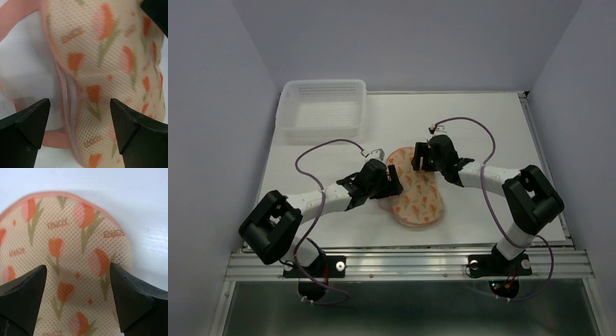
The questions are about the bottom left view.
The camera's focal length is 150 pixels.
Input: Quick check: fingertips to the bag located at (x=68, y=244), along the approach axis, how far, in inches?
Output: approx. 1.0 in
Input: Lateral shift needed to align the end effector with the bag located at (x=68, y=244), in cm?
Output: 1.1 cm to the left
